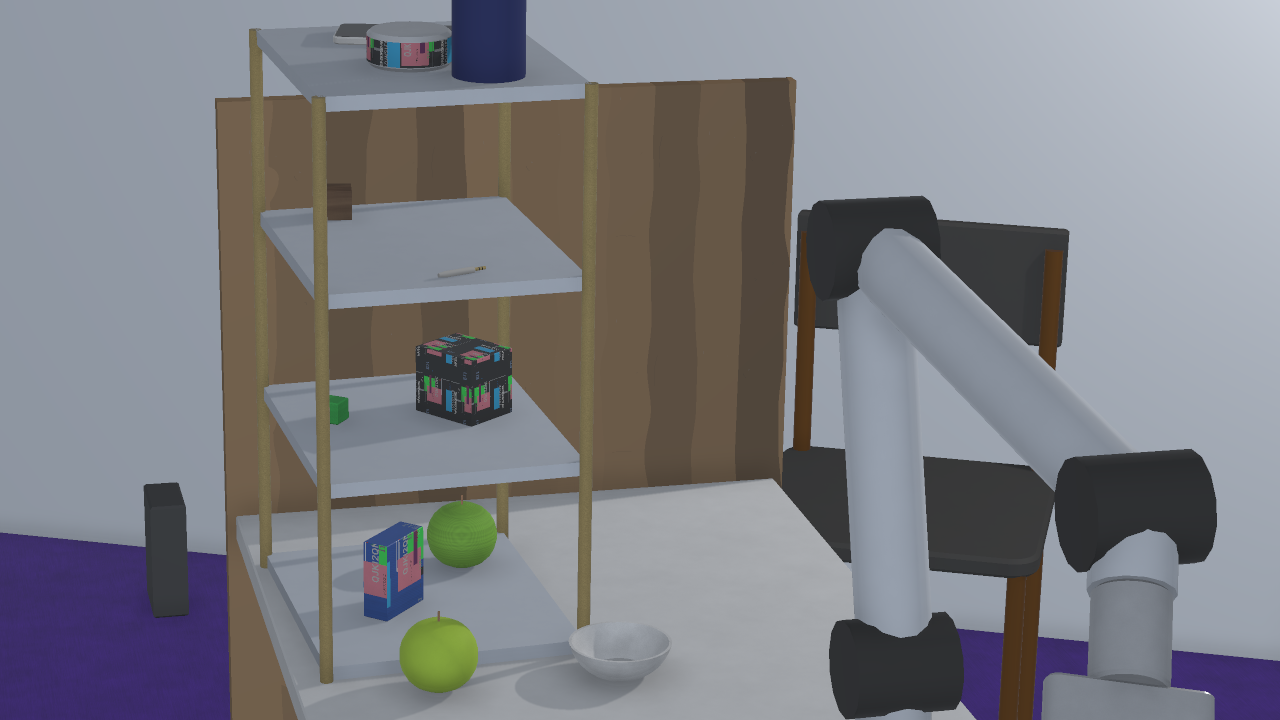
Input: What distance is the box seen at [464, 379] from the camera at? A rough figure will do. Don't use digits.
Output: Three hundred nine centimetres
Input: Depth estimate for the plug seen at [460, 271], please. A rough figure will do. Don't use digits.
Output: Two hundred ninety-four centimetres
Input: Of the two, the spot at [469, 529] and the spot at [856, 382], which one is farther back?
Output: The spot at [469, 529]
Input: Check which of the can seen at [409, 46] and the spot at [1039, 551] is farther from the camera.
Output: The spot at [1039, 551]
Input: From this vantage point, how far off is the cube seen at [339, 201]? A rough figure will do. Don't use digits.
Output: Three hundred twelve centimetres
